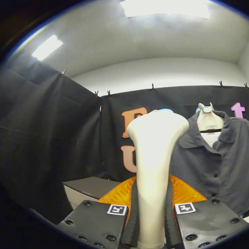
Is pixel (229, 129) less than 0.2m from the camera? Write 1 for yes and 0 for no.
0

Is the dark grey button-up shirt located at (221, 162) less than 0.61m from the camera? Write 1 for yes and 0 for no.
1

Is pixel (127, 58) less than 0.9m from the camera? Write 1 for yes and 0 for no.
0

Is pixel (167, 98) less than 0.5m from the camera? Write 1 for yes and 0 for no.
0

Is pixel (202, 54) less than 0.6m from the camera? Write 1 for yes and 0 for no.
0

